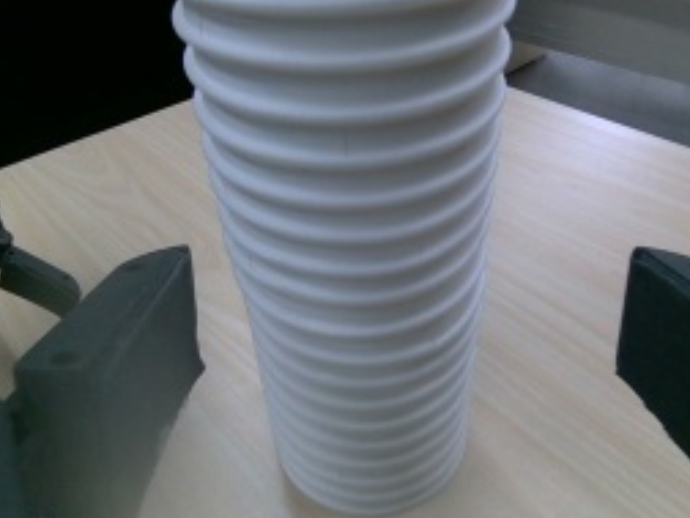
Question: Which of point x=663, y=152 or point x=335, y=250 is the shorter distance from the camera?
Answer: point x=335, y=250

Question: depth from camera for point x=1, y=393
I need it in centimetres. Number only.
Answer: 30.7

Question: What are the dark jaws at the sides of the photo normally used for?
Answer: They are used for gripping and holding objects.

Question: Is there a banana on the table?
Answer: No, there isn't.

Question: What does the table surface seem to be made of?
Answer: Light wood or wood laminate

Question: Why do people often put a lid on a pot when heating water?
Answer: A lid keeps the heat in, so the water boils sooner.

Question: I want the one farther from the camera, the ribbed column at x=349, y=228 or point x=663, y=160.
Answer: point x=663, y=160

